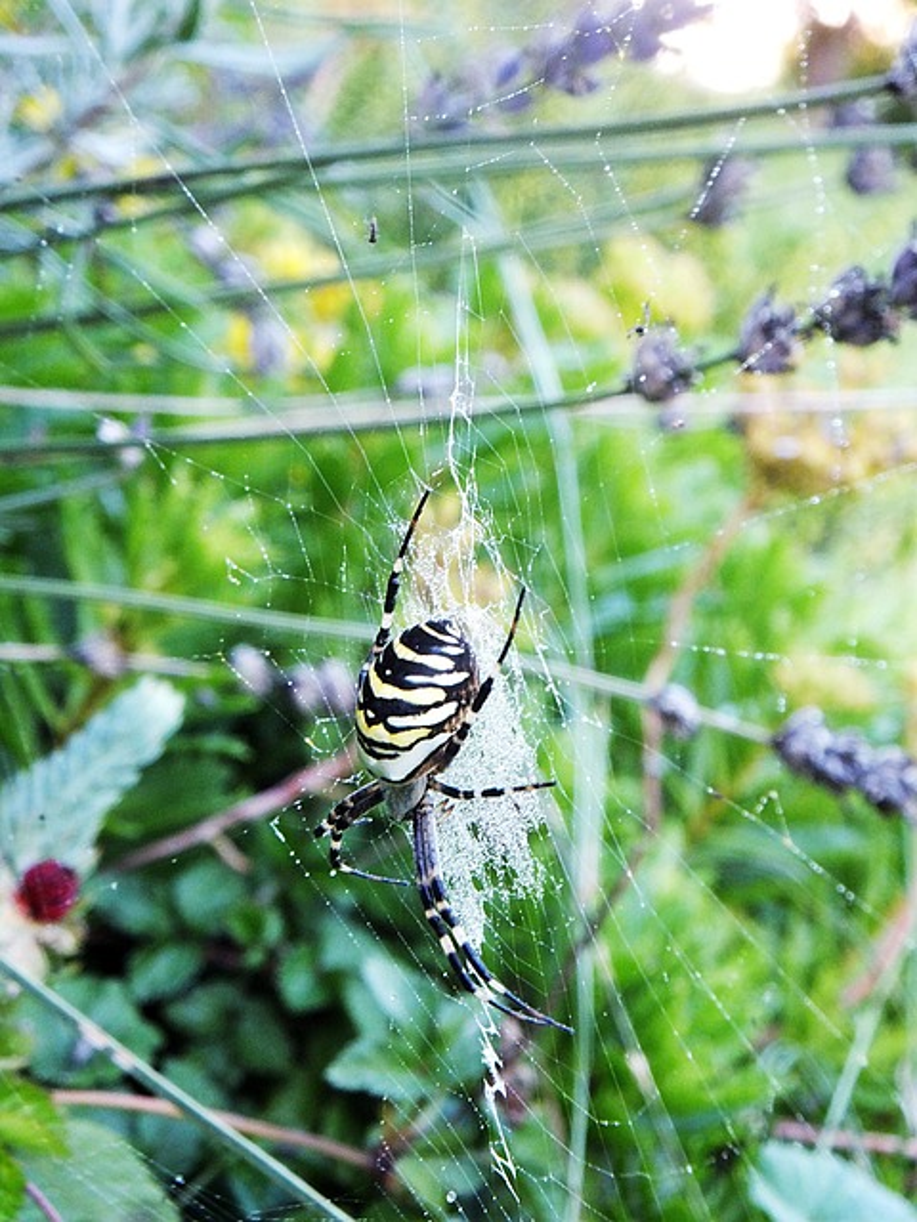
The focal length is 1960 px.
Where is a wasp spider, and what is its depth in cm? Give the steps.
Position in the image: (415, 757)
Endpoints: (426, 489), (469, 990)
Apparent span = √((469 − 426)² + (990 − 489)²) = 503 px
Real span ≈ 4.2 cm
Depth = focal length × real span / apparent span = 1960 × 4.2 / 503 = 16.4 cm
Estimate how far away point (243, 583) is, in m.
0.183
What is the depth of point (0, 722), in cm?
16.8
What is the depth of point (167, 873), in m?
0.177
